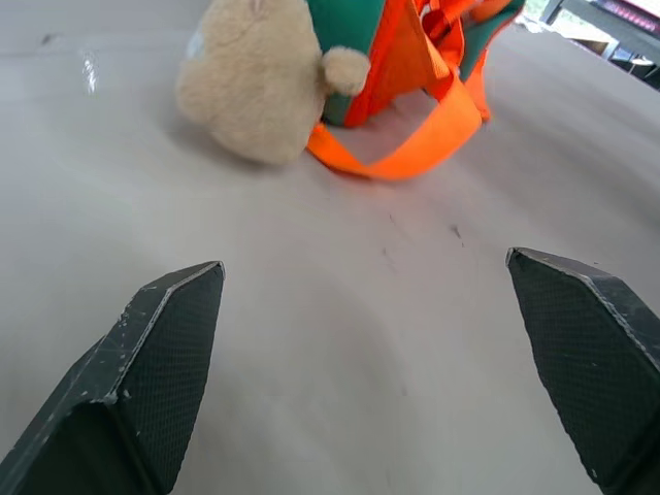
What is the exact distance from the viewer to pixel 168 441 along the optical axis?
6.9 cm

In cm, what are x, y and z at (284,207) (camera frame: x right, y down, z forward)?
(-2.1, -1.8, 18.3)

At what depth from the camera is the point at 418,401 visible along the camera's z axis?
0.136 metres

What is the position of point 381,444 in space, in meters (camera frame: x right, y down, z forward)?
(0.016, 0.060, 0.123)

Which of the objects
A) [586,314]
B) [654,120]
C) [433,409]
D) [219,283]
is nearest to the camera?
[586,314]

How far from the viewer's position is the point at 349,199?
20.3 centimetres

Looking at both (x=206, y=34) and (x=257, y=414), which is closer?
(x=257, y=414)

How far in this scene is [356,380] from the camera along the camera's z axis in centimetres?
13.5

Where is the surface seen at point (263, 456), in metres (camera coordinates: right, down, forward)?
(-0.018, 0.057, 0.110)

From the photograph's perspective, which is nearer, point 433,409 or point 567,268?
point 567,268

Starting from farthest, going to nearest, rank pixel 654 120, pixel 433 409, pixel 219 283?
pixel 654 120 > pixel 433 409 > pixel 219 283

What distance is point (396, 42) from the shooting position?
20.3cm

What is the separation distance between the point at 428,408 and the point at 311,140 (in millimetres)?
145

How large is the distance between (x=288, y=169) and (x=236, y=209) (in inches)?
1.69

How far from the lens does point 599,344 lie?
0.226 feet

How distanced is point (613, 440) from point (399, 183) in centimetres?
17.6

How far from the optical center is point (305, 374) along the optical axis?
0.131 meters

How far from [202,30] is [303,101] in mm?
51

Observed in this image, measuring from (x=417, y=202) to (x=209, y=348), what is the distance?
155mm

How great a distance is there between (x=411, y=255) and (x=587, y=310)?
0.116 metres

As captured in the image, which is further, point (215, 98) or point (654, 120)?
point (654, 120)

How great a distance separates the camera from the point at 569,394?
0.252 feet

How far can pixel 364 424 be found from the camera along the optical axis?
0.126 m
